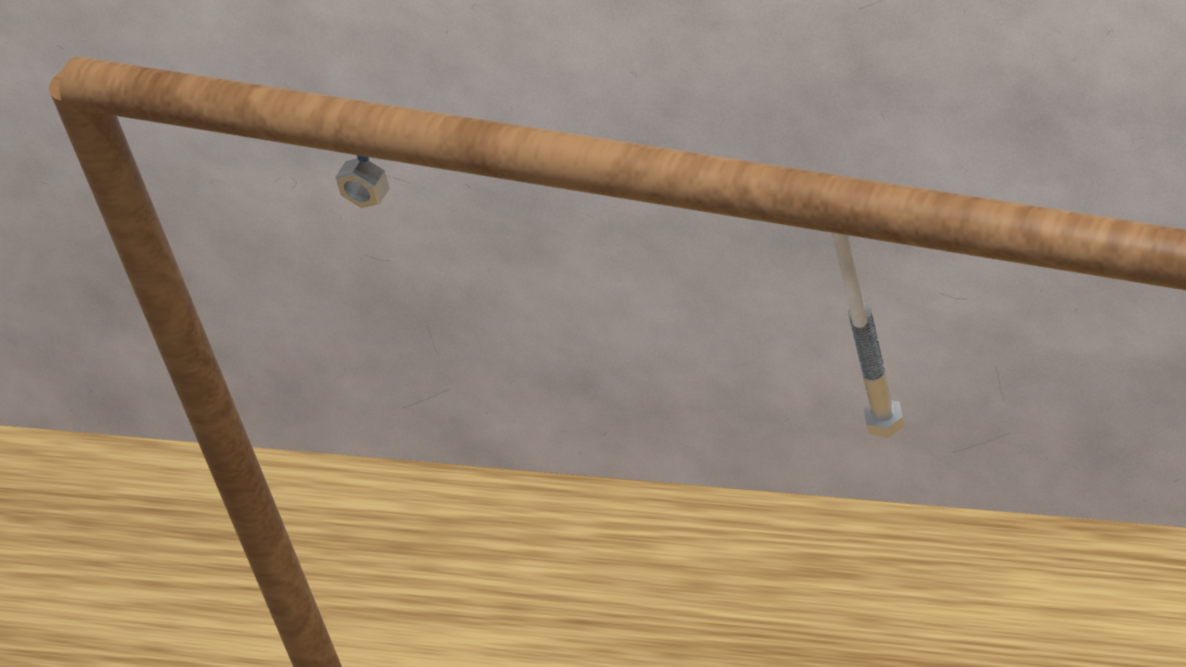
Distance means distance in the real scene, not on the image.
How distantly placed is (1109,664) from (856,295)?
1.378 ft

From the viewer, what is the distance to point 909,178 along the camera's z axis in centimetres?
137.1

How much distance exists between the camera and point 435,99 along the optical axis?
1.412 m

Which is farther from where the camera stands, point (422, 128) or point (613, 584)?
point (613, 584)

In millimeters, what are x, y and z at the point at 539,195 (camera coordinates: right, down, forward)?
(-20, -53, 1435)

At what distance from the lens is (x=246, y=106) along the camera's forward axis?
2.622ft

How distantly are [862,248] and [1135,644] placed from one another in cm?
28.4

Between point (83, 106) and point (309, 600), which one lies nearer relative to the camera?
point (83, 106)

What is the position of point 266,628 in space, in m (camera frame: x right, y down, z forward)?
(-0.107, 0.097, 1.240)

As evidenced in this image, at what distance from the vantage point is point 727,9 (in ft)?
4.373

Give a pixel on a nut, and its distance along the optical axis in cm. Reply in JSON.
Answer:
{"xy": [362, 182], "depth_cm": 79.9}

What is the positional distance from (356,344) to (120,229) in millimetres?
688

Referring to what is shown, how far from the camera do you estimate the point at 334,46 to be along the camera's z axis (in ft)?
4.613

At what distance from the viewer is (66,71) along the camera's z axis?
0.819m

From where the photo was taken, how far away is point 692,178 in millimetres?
755

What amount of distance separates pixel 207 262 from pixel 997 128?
0.355 m

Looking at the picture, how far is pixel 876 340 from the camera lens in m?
0.779

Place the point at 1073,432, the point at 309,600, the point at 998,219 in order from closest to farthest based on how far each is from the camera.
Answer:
the point at 998,219 → the point at 309,600 → the point at 1073,432
